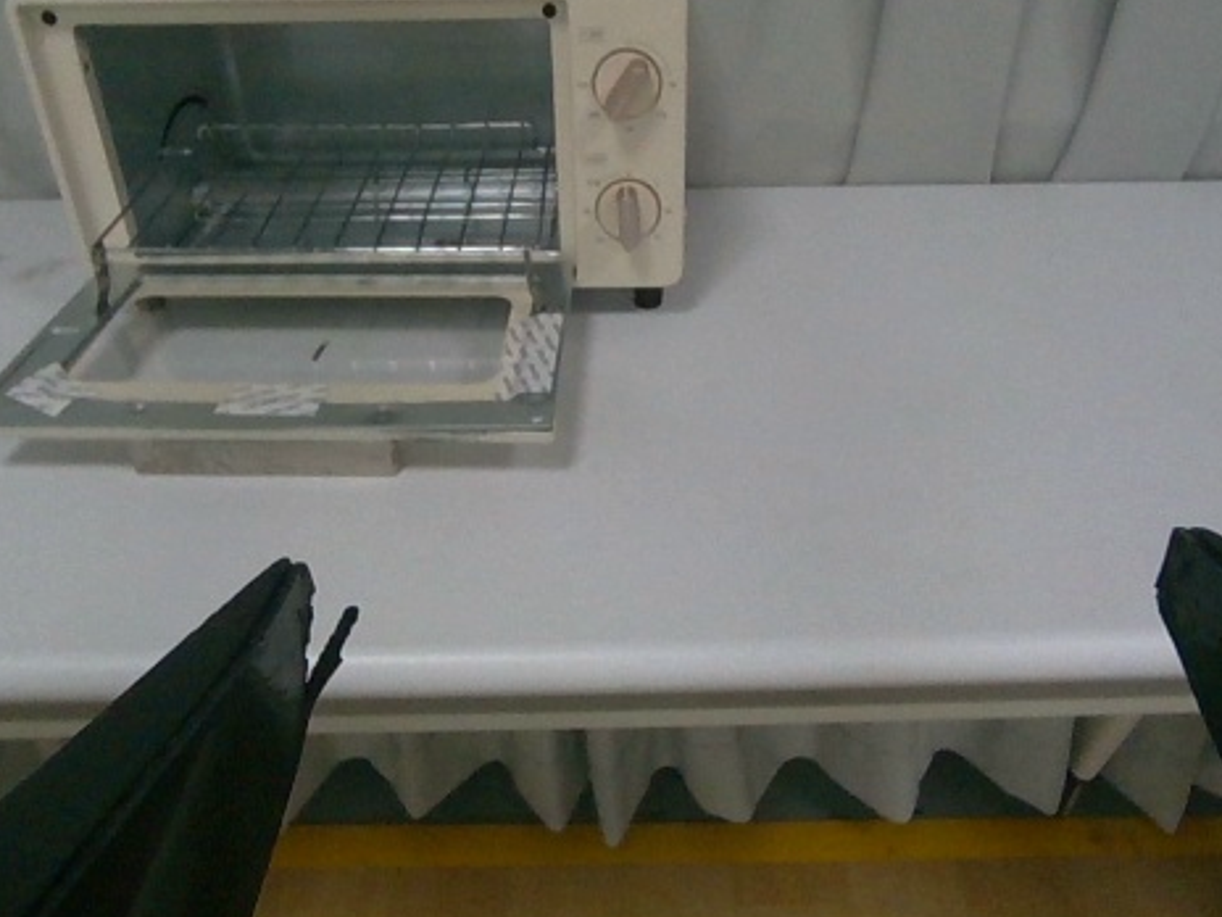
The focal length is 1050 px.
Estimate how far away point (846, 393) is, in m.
0.589
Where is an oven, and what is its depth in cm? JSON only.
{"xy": [354, 154], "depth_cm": 75.8}
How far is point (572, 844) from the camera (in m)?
1.083
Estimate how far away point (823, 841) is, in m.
1.087
